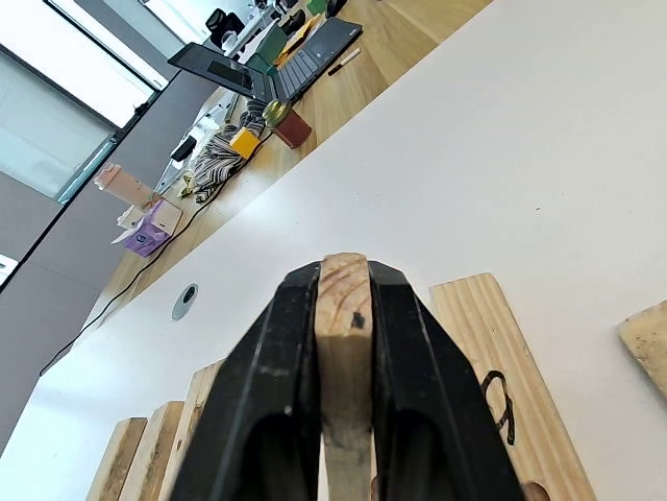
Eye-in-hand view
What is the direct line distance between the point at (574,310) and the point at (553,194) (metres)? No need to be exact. 0.08 metres.
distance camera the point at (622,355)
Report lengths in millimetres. 132 millimetres.
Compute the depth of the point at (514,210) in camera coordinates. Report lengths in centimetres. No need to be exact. 20 centimetres.
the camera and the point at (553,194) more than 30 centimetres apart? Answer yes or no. No.
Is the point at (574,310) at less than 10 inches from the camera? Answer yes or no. Yes.
